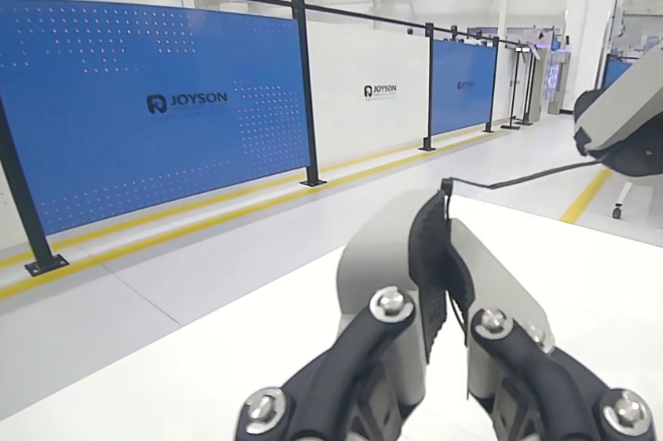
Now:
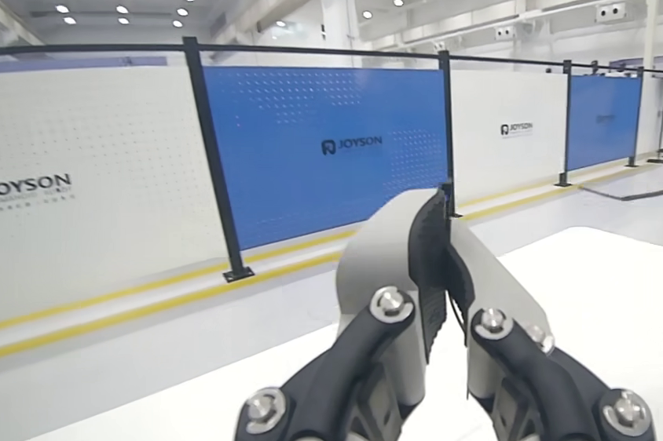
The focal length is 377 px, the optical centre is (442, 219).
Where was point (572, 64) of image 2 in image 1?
[433, 28]
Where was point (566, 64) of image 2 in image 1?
[428, 27]
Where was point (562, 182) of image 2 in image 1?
[426, 146]
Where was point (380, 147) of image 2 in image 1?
[228, 106]
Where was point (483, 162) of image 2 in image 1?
[347, 126]
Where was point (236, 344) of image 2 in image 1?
[56, 352]
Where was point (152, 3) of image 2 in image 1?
out of view
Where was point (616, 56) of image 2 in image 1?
[473, 23]
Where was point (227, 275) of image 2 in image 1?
[31, 267]
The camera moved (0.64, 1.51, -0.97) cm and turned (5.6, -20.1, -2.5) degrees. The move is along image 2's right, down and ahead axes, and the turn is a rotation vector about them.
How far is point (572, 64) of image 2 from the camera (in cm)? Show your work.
In image 1: (433, 28)
Lens distortion: small
With the camera's turn undone = (433, 28) rotated by (-5.6, 20.1, 2.5) degrees = (575, 66)
Shift in x = 575 - 572 = 3 px, too small to triangulate
Depth ~ 334.6 cm
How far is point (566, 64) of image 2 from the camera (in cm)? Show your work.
In image 1: (428, 27)
Lens distortion: small
With the camera's turn undone = (428, 27) rotated by (-5.6, 20.1, 2.5) degrees = (570, 65)
Shift in x = 570 - 566 = 4 px, too small to triangulate
Depth ~ 330.4 cm
